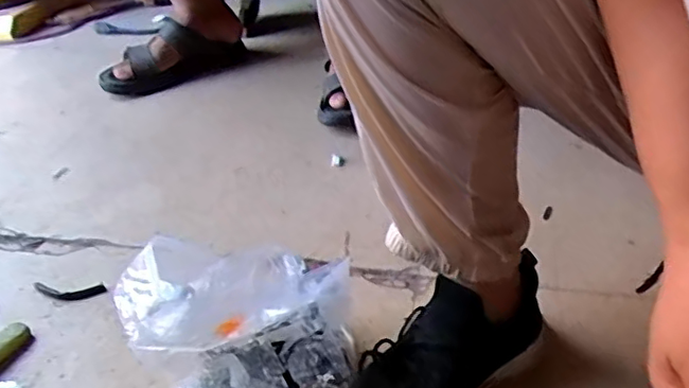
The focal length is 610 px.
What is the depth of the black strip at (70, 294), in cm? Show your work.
Edge pixels: (35, 289), (107, 290)
Real size: about 8.2 cm
Apparent size = sqrt((107 - 35)^2 + (290 - 289)^2) = 72 px
Depth = focal length * real size / apparent size = 610 * 8.2 / 72 = 69.5 cm
